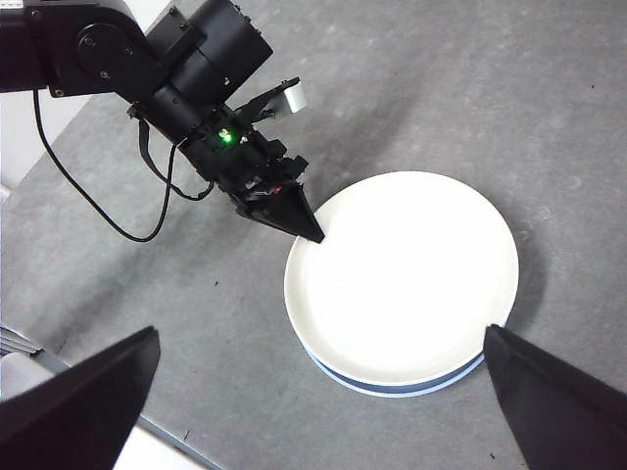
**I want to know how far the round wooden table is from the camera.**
Round wooden table not found

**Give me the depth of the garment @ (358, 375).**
Not found

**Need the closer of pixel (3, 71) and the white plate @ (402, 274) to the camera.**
Pixel (3, 71)

